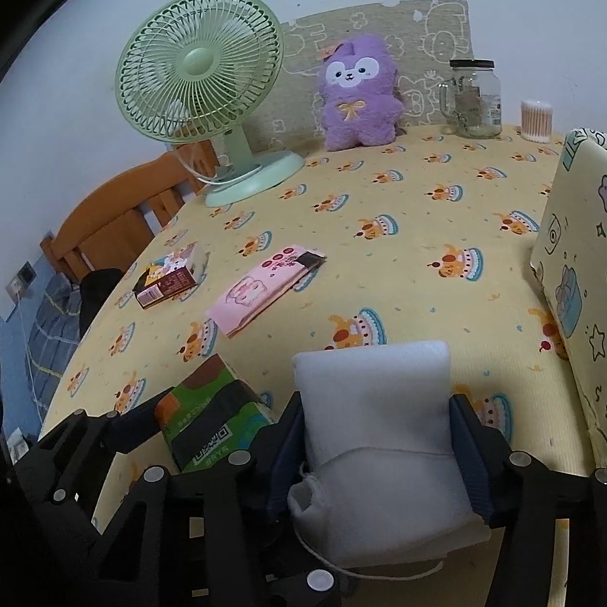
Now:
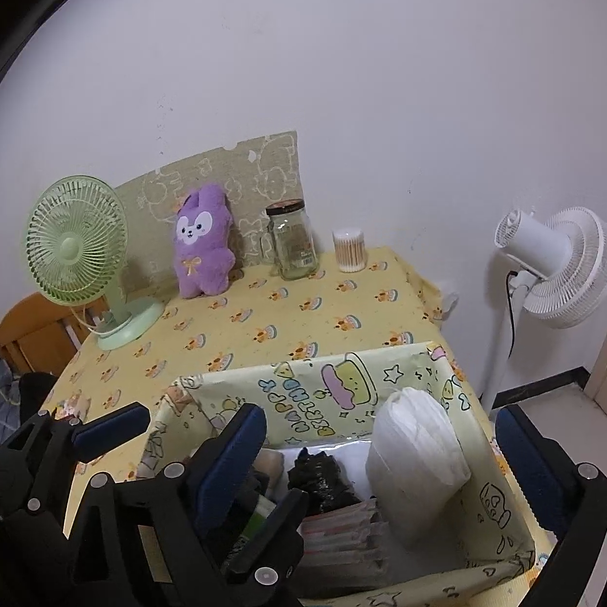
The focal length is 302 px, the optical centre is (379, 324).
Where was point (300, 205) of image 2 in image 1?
[489, 64]
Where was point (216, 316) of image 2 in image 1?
[401, 158]
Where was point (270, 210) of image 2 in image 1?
[460, 62]
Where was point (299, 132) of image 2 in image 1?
[471, 3]
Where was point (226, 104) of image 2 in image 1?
out of view
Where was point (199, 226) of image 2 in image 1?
[362, 70]
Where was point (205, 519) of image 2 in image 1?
on the gripper
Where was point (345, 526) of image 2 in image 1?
moved
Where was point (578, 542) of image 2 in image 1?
on the gripper
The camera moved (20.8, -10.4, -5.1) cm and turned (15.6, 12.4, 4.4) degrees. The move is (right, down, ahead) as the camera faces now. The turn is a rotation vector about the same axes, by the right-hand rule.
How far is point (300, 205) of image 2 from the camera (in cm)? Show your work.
Match in image 1: (489, 64)
Lens distortion: too large to triangulate
Depth by eye ≈ 49.5 cm
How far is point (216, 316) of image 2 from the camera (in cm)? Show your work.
Match in image 1: (401, 158)
Lens distortion: too large to triangulate
Depth by eye ≈ 46.0 cm
